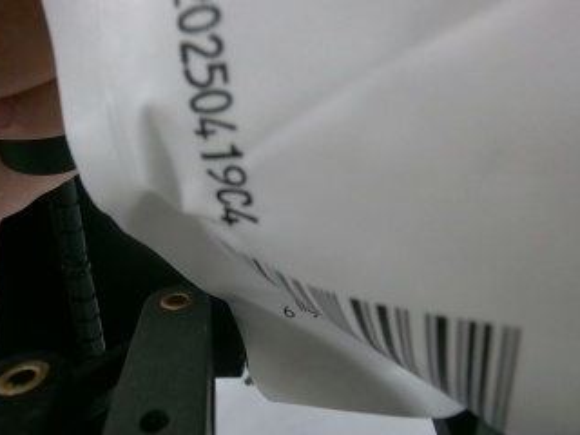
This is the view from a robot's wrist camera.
Operator: depth from camera for point (38, 116)
[cm] Roughly is fine. Digits only.
Robot: 12
Operator: In this picture, how far from the camera is point (193, 292), in cm? Roughly is fine. Digits only.
Robot: 9
Operator: Find the distance between point (149, 356) and the camera. [cm] Roughly is fine. Digits only.
Robot: 7
Operator: Which is nearer in depth, point (223, 321) or point (183, 367)?
Robot: point (183, 367)
Operator: Which of point (2, 87) and point (160, 379) is the camera farther from?
Robot: point (2, 87)
